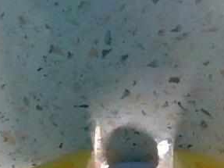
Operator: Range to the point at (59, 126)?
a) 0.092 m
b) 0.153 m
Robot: a
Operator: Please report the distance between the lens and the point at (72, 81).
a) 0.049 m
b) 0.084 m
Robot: b
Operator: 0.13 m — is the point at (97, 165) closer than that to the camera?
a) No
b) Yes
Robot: b
